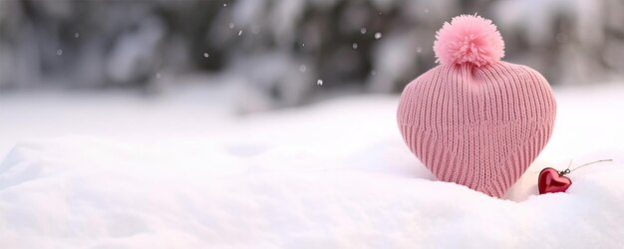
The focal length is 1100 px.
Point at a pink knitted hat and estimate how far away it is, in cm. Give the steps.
Pixel: (476, 111)
Endpoints: (457, 17), (494, 196)
Apparent span = sqrt((494 - 457)^2 + (196 - 17)^2) = 183 px
Real span: about 27.4 cm
Distance = focal length * real span / apparent span = 1100 * 27.4 / 183 = 164.7 cm
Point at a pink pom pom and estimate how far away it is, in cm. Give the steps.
Pixel: (468, 42)
Endpoints: (434, 43), (502, 42)
Apparent span = sqrt((502 - 434)^2 + (43 - 42)^2) = 68 px
Real span: about 10.5 cm
Distance = focal length * real span / apparent span = 1100 * 10.5 / 68 = 169.9 cm
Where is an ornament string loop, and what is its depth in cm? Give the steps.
Pixel: (580, 166)
Endpoints: (559, 172), (612, 159)
Apparent span = sqrt((612 - 559)^2 + (172 - 159)^2) = 55 px
Real span: about 8.4 cm
Distance = focal length * real span / apparent span = 1100 * 8.4 / 55 = 168.0 cm
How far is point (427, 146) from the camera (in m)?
1.655
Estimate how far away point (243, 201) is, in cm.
148.8
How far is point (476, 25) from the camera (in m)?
1.681
